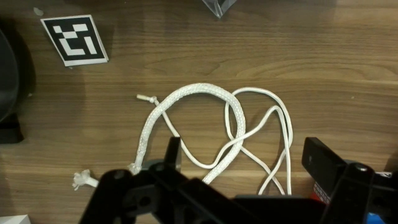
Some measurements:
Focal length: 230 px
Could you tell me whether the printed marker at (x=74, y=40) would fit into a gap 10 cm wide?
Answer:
Yes.
